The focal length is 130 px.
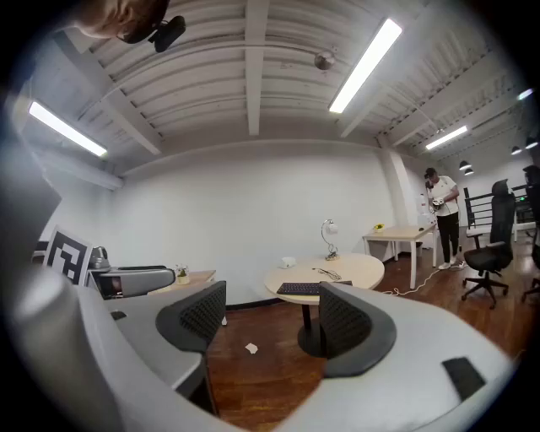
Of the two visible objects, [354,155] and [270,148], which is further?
[354,155]

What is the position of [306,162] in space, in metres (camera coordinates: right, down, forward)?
(0.605, -0.920, 2.035)

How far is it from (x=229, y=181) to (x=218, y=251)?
3.330ft

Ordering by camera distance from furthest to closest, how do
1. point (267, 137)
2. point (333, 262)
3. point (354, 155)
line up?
point (354, 155) > point (267, 137) > point (333, 262)

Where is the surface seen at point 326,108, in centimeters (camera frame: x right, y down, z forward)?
(96.2, -186.6, 170.5)

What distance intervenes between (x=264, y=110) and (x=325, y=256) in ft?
7.45

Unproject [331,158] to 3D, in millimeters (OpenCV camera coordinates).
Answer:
(1113, -1082, 2120)

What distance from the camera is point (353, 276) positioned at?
68.5cm

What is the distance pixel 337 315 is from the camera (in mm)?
61

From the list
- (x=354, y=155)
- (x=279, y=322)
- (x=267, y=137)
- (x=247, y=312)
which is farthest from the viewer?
(x=354, y=155)

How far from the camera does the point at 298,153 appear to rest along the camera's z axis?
2035mm

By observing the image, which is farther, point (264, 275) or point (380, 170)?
point (380, 170)

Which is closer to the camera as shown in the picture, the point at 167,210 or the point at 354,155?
the point at 167,210

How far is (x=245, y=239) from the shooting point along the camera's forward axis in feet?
5.71

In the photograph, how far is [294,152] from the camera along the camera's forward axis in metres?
2.03

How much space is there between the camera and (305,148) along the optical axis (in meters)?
2.07

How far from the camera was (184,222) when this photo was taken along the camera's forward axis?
5.399ft

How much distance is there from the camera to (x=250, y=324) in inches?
53.01

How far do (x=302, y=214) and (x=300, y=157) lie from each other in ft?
3.26

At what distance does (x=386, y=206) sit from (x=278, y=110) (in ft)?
9.29

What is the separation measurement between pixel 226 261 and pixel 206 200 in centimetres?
91.9

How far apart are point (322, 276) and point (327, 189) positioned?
5.271 feet

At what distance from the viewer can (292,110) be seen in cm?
175.2
